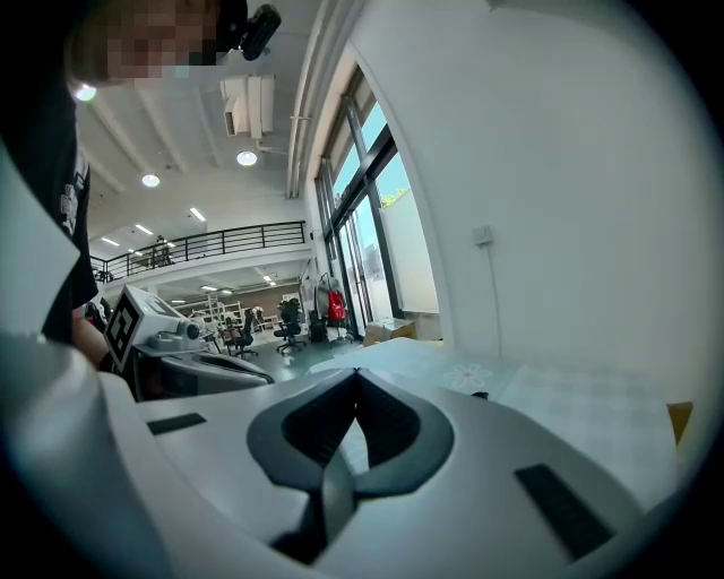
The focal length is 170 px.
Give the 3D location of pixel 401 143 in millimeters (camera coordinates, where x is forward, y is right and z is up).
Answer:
(1031, 307, 1080)

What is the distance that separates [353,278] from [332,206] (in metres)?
1.813

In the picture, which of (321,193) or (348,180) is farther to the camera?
(321,193)

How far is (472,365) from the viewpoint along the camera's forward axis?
20.59 inches

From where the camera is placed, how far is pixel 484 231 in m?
0.698

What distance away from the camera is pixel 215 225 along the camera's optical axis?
12.157 feet

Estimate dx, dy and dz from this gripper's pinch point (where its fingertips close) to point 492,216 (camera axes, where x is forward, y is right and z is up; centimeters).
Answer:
(55.0, 63.7, 39.0)

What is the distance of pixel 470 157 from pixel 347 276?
305.7 cm

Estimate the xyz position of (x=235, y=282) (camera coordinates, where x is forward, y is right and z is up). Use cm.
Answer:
(437.8, -364.9, 15.7)

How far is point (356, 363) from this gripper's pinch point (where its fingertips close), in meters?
0.750

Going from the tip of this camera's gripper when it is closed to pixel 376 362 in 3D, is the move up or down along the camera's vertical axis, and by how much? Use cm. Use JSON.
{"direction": "down", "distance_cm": 30.0}

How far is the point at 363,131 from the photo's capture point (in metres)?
2.166

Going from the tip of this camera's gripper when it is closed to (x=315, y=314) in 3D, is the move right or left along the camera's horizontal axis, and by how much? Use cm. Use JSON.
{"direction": "left", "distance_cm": 108.6}

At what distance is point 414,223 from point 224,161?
5.147 meters

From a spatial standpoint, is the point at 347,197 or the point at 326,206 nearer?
the point at 347,197

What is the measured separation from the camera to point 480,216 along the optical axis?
0.715 metres

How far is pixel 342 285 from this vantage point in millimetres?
3775

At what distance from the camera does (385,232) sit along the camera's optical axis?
6.855 ft

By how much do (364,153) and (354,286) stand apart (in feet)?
7.533

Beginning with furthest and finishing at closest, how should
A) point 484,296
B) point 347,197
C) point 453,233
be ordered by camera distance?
point 347,197
point 453,233
point 484,296

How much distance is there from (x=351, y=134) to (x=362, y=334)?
3711 millimetres

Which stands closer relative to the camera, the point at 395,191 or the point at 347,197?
the point at 395,191

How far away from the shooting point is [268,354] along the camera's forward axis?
3.570m

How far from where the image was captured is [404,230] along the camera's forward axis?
1.747 metres

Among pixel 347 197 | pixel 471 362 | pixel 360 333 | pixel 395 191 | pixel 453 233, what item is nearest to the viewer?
pixel 471 362

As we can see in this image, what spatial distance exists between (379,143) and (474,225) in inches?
62.65

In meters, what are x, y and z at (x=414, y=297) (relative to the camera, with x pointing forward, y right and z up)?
(1.822, 0.601, -0.116)
